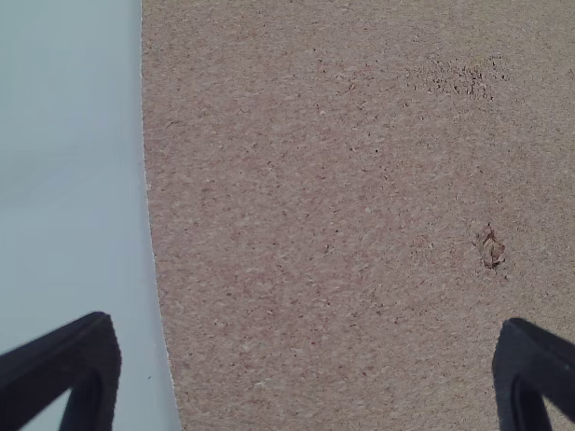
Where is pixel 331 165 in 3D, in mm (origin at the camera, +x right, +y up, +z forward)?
(15, 18, 180)

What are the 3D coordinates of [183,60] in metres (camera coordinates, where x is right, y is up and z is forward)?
(-0.040, 0.059, 0.185)

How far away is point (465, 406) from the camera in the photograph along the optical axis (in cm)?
16.6

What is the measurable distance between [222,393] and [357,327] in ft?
0.17

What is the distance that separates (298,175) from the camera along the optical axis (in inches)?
7.04

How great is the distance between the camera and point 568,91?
19.9cm

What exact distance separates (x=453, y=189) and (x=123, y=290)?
124 millimetres

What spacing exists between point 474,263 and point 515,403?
10.0 cm

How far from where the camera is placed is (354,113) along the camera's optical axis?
0.609ft

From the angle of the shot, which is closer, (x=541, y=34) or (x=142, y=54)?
(x=142, y=54)

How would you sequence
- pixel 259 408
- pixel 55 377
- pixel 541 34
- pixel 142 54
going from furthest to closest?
pixel 541 34 → pixel 142 54 → pixel 259 408 → pixel 55 377

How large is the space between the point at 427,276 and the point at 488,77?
0.293 feet

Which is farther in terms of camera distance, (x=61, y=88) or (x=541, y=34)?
(x=541, y=34)

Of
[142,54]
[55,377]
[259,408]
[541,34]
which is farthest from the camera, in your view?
[541,34]

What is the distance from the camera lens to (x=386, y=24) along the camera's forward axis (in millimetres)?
196

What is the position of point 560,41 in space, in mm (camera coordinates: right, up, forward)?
(133, 86, 206)

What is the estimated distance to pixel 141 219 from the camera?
173mm

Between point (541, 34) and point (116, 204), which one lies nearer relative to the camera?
point (116, 204)

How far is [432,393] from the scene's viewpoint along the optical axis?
0.545ft

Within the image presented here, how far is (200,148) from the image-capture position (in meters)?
0.18

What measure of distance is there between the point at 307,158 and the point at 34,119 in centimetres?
11.0

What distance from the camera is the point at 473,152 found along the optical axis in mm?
187

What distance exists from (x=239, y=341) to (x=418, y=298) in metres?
0.06
